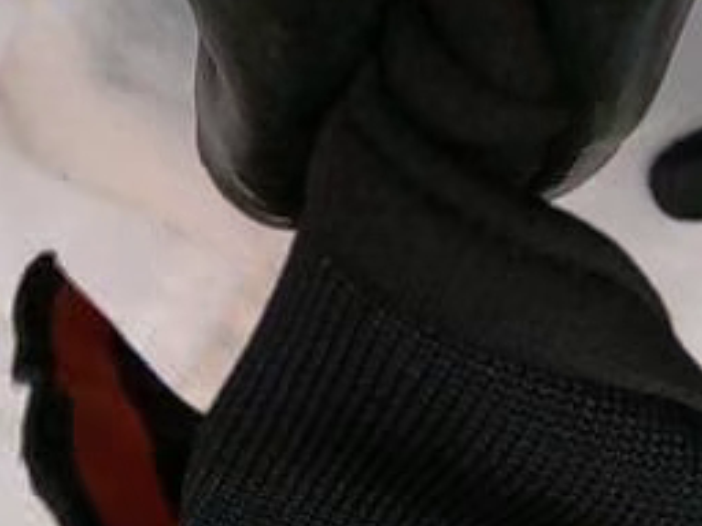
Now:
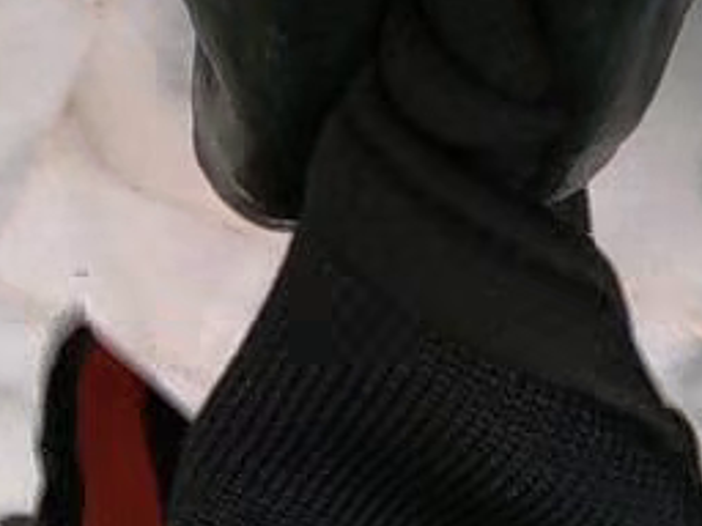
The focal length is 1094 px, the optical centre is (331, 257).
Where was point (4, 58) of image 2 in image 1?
out of view
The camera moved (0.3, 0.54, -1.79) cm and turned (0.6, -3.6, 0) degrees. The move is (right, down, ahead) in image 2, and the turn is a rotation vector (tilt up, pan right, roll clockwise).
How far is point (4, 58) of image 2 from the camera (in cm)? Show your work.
In image 1: out of view, so can't triangulate
Depth ≈ 85.3 cm
